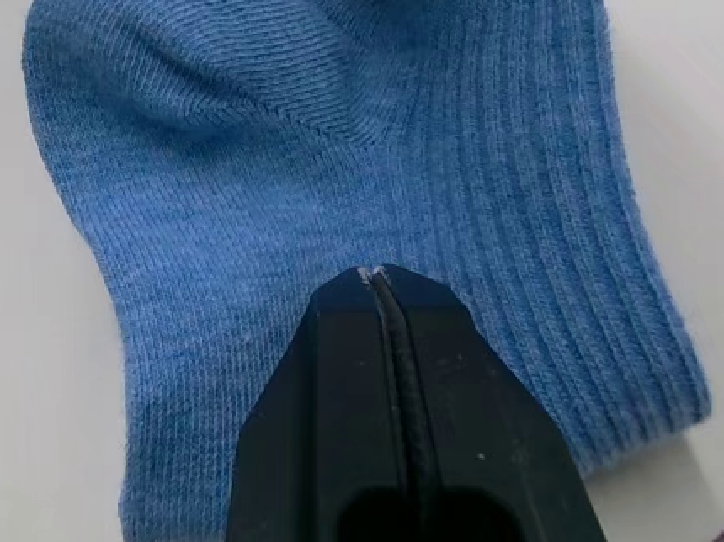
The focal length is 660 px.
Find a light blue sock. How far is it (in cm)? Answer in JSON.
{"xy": [276, 103], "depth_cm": 12.2}
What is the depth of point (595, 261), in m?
0.09
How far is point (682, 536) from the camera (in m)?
0.09
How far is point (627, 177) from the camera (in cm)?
9.7
